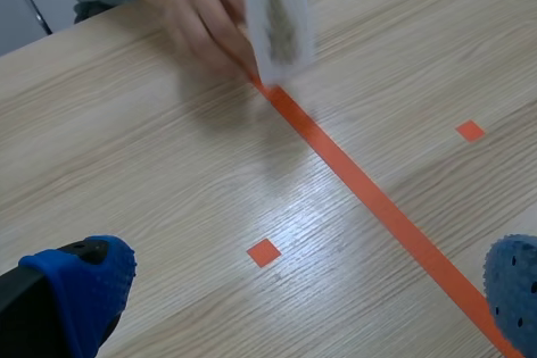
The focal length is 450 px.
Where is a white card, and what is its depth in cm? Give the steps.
Location: (277, 3)
Endpoints: (247, 22), (308, 13)
Span in pixels = sqrt((308 - 247)**2 + (22 - 13)**2) = 62 px
Real span ~ 4.8 cm
Distance = focal length * real span / span in pixels = 450 * 4.8 / 62 = 34.8 cm
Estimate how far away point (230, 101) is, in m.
0.435
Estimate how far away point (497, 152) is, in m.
0.380
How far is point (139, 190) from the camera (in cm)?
39.3
